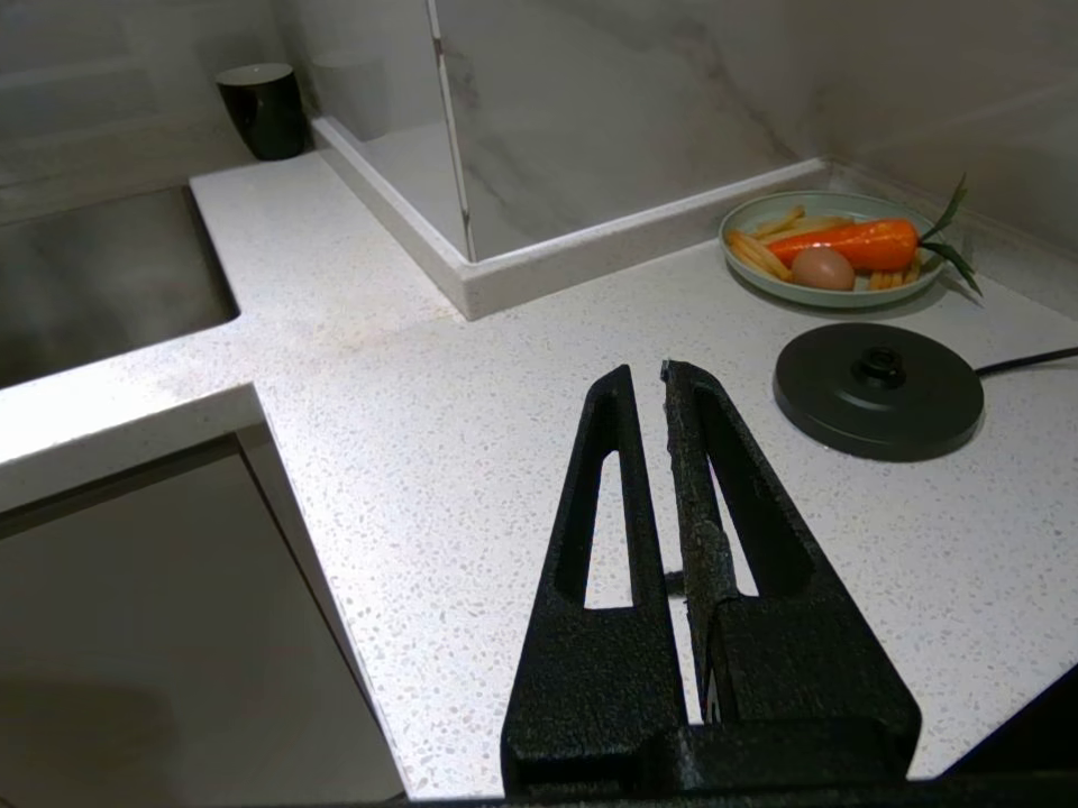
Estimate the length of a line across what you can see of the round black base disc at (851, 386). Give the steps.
True span ≈ 13.1 cm
Opposite edges: (775, 374), (982, 409)
Apparent span = √((982 − 775)² + (409 − 374)²) = 210 px
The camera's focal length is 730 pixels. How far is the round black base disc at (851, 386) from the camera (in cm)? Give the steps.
Depth = focal length × true span ÷ apparent span = 730 × 13.1 ÷ 210 = 45.5 cm
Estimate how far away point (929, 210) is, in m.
0.641
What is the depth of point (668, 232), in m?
0.645
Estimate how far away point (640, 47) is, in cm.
55.2
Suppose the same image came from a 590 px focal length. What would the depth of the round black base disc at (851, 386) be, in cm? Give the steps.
Depth = focal length × true span ÷ apparent span = 590 × 13.1 ÷ 210 = 36.8 cm
